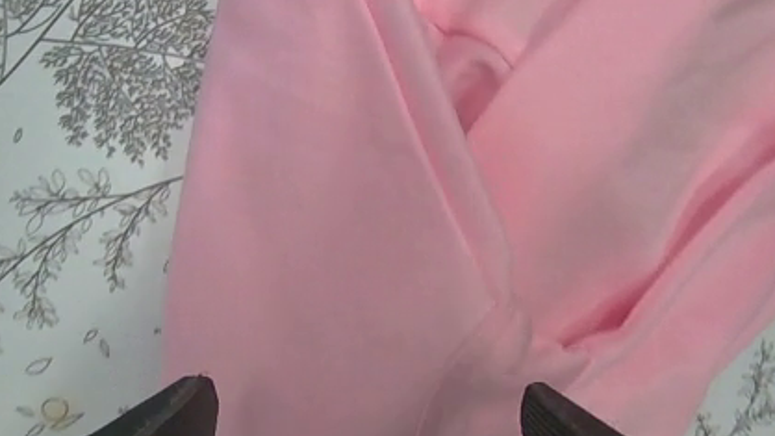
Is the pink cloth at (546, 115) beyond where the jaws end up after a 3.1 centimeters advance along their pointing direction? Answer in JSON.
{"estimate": true}
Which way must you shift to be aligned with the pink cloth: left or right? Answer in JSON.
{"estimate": "right"}
